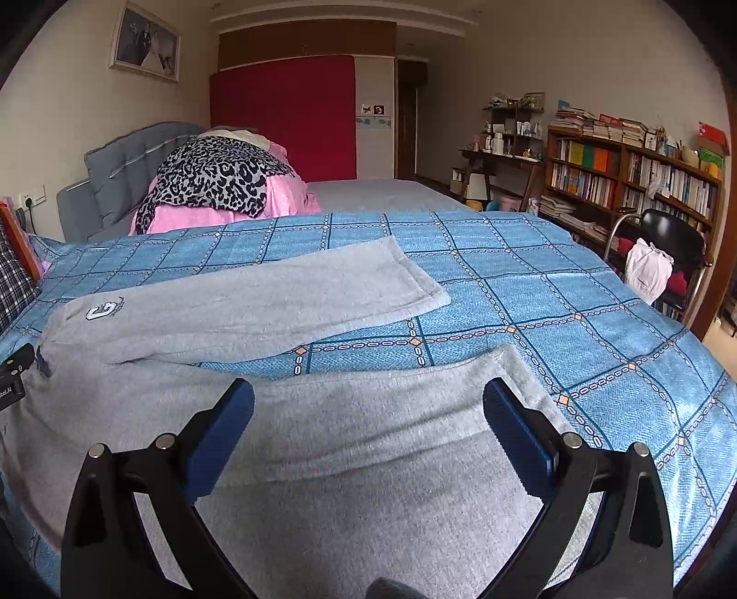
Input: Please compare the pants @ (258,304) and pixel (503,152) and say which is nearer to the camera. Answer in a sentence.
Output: In this photo, of the pants @ (258,304) and pixel (503,152), the one closer to the camera is the pants @ (258,304).
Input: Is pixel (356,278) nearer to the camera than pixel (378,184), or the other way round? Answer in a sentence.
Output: Between pixel (378,184) and pixel (356,278), the one that comes first in depth is pixel (356,278).
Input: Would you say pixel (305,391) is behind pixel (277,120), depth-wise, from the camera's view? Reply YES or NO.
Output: NO
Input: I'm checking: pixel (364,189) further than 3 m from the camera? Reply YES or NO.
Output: NO
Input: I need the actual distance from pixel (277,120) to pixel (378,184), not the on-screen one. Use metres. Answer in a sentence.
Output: A straight line from pixel (277,120) to pixel (378,184) would be 1.76 m long.
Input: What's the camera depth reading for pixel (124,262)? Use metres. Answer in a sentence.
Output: Pixel (124,262) sits 0.52 m from the camera.
